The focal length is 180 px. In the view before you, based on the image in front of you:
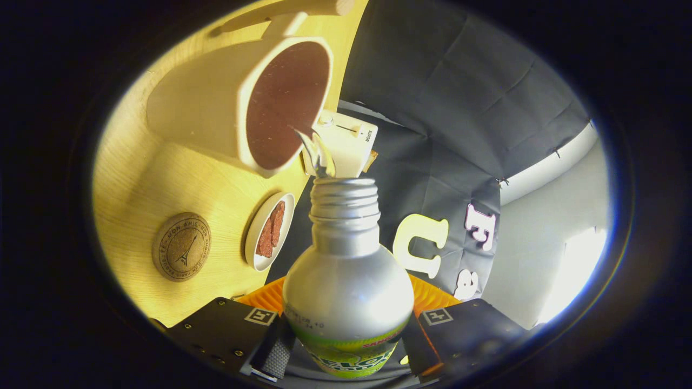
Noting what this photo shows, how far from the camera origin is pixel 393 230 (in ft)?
2.42

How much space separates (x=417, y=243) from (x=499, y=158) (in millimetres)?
1055

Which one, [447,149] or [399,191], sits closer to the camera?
[399,191]

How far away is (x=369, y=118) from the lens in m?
0.91

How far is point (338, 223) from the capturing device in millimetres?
74

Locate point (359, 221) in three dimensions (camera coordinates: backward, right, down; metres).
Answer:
(-0.076, 0.004, 0.010)

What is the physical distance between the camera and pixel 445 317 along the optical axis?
57mm

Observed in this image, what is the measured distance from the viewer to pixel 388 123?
0.94m

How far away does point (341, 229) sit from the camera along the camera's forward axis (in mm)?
74

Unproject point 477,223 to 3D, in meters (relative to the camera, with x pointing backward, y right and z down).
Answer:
(-0.917, 0.814, 0.164)

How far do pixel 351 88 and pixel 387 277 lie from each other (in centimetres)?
103.3

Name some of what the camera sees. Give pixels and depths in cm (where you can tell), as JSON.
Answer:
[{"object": "small white dish", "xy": [268, 230], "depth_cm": 33.0}, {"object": "thin clear stream", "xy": [315, 154]}, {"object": "cream cup", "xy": [243, 105]}, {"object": "round cork coaster", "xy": [181, 247]}, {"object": "wooden table", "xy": [157, 183]}, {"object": "white boxy appliance", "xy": [348, 143], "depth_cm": 36.4}]

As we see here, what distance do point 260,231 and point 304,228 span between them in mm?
391

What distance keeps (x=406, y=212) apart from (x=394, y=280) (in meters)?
0.75

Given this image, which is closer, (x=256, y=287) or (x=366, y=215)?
(x=366, y=215)

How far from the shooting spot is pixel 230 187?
0.669 feet

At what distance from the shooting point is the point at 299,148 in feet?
0.36

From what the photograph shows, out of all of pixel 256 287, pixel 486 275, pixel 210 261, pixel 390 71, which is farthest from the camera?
pixel 486 275
